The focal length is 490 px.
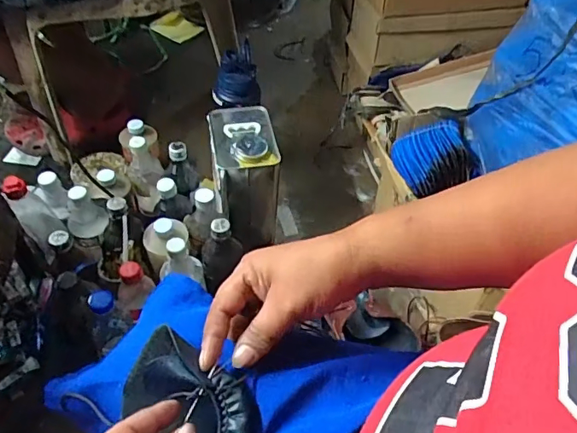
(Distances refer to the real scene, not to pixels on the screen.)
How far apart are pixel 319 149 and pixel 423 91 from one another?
258 millimetres

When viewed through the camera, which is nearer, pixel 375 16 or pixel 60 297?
pixel 60 297

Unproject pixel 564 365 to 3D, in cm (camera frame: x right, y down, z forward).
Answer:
(9.1, 4.9, 16.2)

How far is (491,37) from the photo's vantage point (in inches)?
40.70

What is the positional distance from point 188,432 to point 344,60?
1073 millimetres

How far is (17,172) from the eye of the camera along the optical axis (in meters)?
1.088

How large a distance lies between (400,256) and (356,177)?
2.600 ft

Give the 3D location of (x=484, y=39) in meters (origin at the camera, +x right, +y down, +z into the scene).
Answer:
(0.415, -0.375, 1.038)

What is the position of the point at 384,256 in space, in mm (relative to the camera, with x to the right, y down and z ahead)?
(66, 27, 339)

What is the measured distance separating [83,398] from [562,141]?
2.058 feet

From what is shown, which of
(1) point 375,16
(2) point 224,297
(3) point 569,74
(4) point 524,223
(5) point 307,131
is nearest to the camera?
(4) point 524,223

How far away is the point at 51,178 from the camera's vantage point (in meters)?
0.810

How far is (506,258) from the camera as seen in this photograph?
31.9 cm

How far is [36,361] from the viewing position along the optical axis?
73.1 cm

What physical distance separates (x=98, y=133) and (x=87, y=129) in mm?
27

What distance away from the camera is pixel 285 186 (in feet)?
3.592

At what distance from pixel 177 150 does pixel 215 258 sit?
216 millimetres

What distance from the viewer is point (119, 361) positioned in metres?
0.401

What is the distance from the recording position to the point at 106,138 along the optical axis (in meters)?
1.131

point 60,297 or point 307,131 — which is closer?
point 60,297

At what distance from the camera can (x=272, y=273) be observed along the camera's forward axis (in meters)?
0.346

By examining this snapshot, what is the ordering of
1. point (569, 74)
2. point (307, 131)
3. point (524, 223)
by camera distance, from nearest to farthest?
point (524, 223) → point (569, 74) → point (307, 131)
